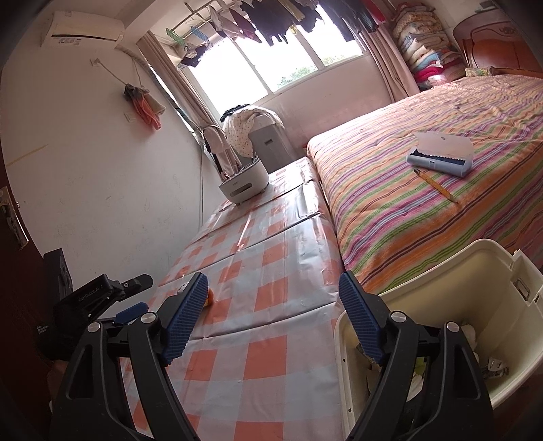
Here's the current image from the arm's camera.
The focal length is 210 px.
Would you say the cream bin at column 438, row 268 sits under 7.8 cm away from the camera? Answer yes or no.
No.

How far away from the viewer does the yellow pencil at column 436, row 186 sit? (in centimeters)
26.4 cm.

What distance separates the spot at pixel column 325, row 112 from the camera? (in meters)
2.330 m.

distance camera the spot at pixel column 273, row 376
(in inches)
7.2 in.

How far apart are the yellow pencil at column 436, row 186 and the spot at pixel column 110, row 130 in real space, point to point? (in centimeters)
134.7 cm.

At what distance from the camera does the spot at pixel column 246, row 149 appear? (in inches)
80.9 in.

